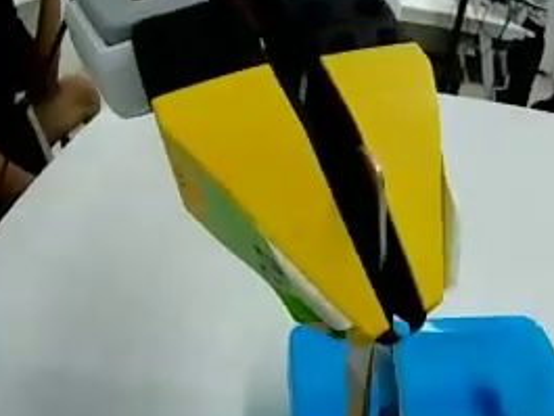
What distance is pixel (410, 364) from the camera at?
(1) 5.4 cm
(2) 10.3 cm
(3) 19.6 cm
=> 3
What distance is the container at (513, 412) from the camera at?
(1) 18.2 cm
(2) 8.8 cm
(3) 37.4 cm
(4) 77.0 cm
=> 1
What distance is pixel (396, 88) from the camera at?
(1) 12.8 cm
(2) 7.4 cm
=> 2
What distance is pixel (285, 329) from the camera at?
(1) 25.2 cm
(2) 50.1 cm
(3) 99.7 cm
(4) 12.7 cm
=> 1
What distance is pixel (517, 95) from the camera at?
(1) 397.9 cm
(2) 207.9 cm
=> 2
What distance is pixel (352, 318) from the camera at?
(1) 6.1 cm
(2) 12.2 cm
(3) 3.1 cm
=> 1
